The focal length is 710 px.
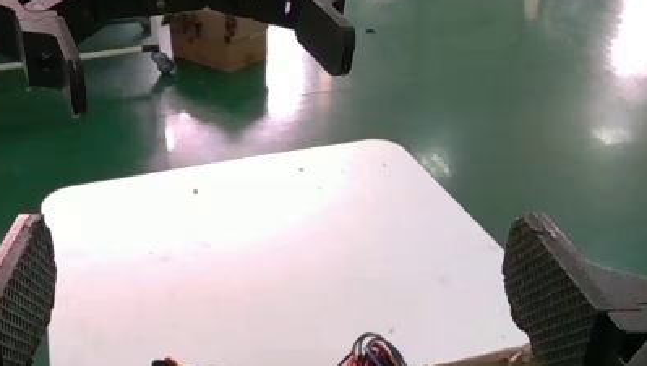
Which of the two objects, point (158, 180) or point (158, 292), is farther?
point (158, 180)

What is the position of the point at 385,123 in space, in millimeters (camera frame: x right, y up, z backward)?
(223, 223, -2755)

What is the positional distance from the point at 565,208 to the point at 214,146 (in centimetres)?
119.0

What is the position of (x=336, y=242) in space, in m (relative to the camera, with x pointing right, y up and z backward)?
(0.014, -0.079, -0.949)

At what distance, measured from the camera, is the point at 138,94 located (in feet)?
9.59

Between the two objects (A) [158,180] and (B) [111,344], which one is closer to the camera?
(B) [111,344]

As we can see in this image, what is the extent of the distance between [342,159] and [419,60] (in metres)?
2.23

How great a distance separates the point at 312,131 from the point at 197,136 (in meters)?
0.43

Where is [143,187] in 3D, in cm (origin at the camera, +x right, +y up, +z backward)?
(-27.2, -0.6, -103.9)

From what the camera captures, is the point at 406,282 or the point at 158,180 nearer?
the point at 406,282

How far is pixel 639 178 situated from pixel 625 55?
3.566 feet

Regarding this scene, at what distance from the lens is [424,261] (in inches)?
36.35

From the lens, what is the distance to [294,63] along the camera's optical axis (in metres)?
3.22

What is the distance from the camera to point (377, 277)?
0.89m

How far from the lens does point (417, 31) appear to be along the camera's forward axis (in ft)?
11.65

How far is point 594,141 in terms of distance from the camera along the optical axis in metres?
2.66

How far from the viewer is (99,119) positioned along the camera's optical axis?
272.6cm

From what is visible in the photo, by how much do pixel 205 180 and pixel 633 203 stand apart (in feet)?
5.56

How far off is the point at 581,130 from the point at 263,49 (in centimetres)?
140.5

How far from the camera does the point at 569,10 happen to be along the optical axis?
3.83m

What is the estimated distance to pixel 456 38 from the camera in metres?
3.50
